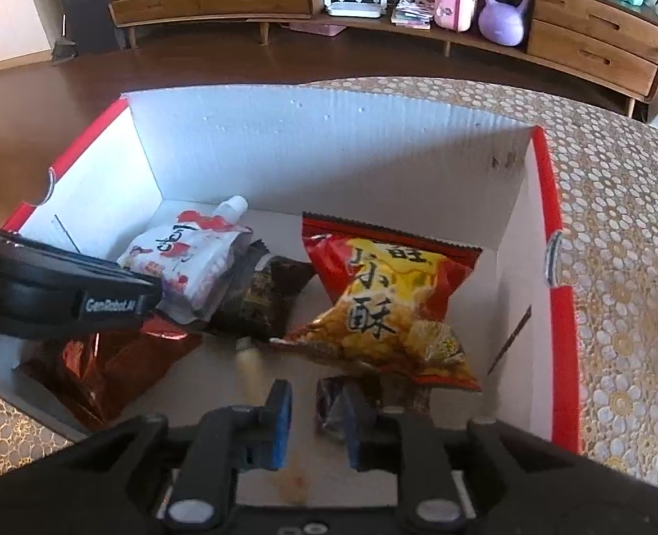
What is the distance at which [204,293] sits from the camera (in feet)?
0.800

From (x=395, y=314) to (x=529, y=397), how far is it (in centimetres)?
7.0

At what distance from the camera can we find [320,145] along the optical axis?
262mm

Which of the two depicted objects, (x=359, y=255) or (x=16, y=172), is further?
(x=16, y=172)

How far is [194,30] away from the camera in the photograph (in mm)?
1917

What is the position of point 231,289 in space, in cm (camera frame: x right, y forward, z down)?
(-5.8, 24.4, 1.3)

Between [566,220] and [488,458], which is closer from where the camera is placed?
[488,458]

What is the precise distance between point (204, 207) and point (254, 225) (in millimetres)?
50

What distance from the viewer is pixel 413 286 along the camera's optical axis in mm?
195

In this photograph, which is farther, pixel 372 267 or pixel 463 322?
pixel 463 322

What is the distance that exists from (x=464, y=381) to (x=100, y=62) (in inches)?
96.67

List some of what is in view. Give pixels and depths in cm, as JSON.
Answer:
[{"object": "dark red foil bag", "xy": [113, 366], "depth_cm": 19.2}, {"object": "pale sausage stick", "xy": [250, 369], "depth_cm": 23.3}, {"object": "long low sideboard", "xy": [382, 1], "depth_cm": 144.3}]

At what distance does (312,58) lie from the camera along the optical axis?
1561 mm

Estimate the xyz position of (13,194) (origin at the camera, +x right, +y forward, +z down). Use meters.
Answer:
(-1.200, 1.256, -0.301)

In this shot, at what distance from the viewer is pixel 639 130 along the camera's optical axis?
1.321ft

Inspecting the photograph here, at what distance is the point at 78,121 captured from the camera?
1495mm

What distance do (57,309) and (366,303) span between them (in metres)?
0.129

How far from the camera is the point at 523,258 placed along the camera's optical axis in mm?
200
